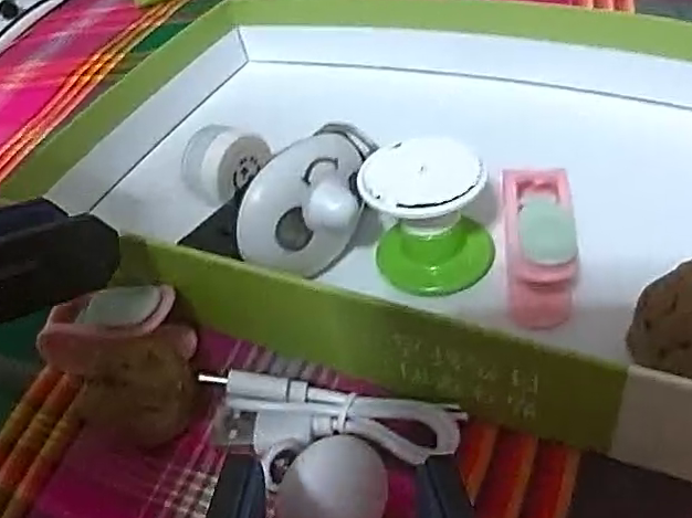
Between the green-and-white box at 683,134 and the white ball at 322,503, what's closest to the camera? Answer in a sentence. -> It looks like the white ball is nearer.
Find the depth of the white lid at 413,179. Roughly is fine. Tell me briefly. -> Looks like 7 inches.
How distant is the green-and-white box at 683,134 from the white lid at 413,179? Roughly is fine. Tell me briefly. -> 4 inches or so.
